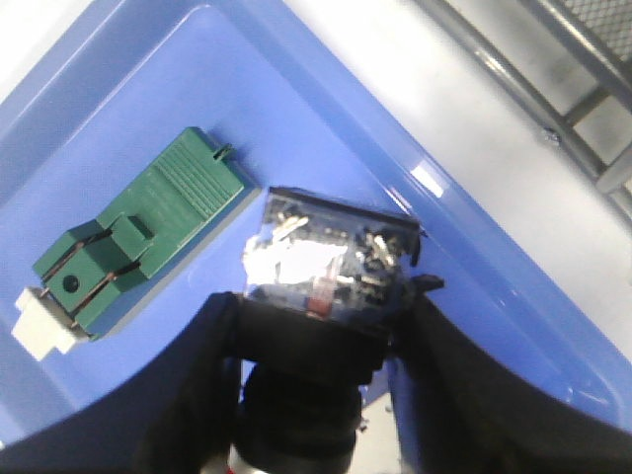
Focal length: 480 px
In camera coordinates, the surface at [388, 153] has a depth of 234 millimeters.
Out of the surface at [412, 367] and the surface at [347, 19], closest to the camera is the surface at [412, 367].
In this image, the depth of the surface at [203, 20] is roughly 272 millimeters.
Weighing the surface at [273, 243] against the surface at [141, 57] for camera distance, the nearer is the surface at [273, 243].
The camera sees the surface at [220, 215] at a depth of 244 millimeters.
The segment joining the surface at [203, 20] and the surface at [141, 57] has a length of 42 millimeters.
